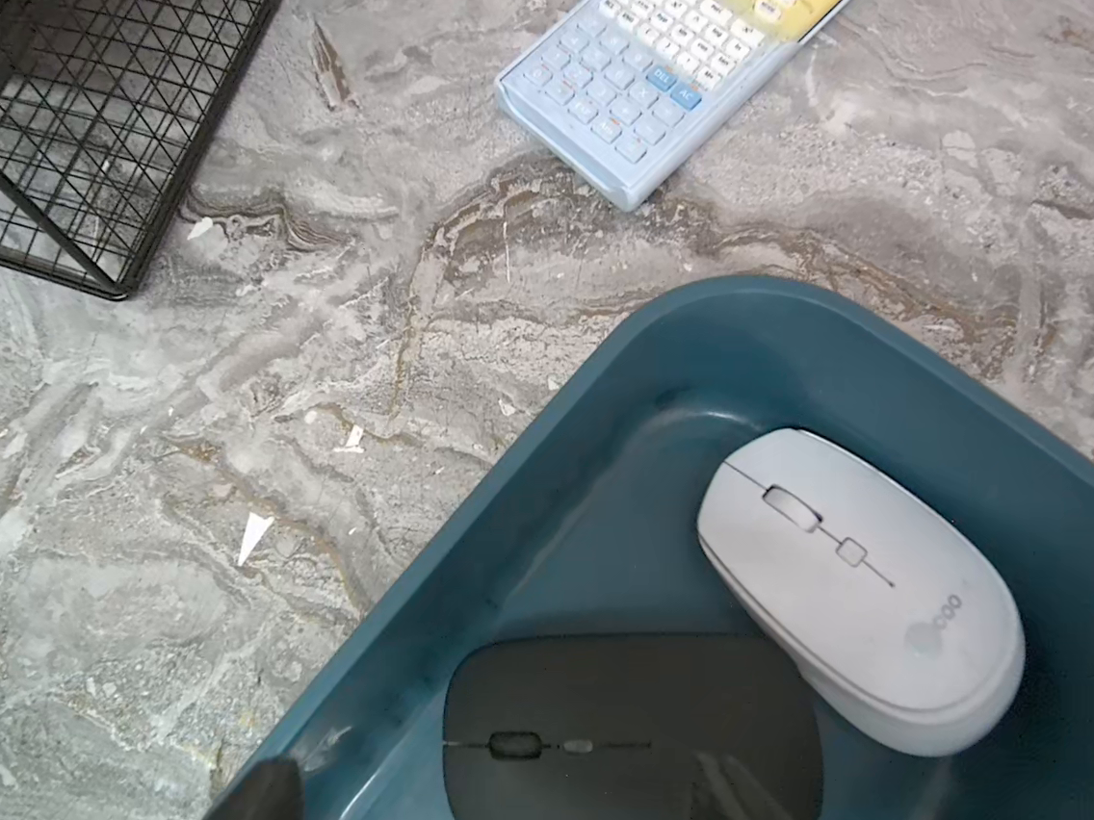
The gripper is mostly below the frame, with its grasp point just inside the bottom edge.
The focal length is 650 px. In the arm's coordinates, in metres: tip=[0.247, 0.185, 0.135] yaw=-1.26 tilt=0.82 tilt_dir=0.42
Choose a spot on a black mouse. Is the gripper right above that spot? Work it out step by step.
Black mouse: at (584, 723)
Spot straight below the gripper: (543, 735)
Offset right in the picture ≈ 0.013 m
Offset up in the picture ≈ 0.003 m
Picture right, in the arm's axes = (cos(yaw), sin(yaw)) = (cos(-1.26), sin(-1.26)) = (0.306, -0.952)
Picture up, in the arm's axes = (-sin(yaw), cos(yaw)) = (0.952, 0.306)
Move = offset right · picture right + offset up · picture up = 0.013 · (0.306, -0.952) + 0.003 · (0.952, 0.306) = (0.007, -0.011) m
Goal = tip + move = (0.247, 0.185) + (0.007, -0.011) = (0.254, 0.174) m
Distance to move = √(0.007² + (-0.011)²) = 0.013 m
Lined up (within 0.02 m)? 0.013 < 0.02, so yes
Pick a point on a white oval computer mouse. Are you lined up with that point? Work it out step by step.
White oval computer mouse: at (886, 606)
Spot straight below the gripper: (543, 735)
Offset right in the picture ≈ 0.100 m
Offset up in the picture ≈ 0.033 m
Picture right, in the arm's axes = (cos(yaw), sin(yaw)) = (cos(-1.26), sin(-1.26)) = (0.306, -0.952)
Picture up, in the arm's axes = (-sin(yaw), cos(yaw)) = (0.952, 0.306)
Move = offset right · picture right + offset up · picture up = 0.100 · (0.306, -0.952) + 0.033 · (0.952, 0.306) = (0.062, -0.085) m
Goal = tip + move = (0.247, 0.185) + (0.062, -0.085) = (0.309, 0.100) m
Distance to move = √(0.062² + (-0.085)²) = 0.105 m
Lined up (within 0.02 m)? 0.105 ≥ 0.02, so no
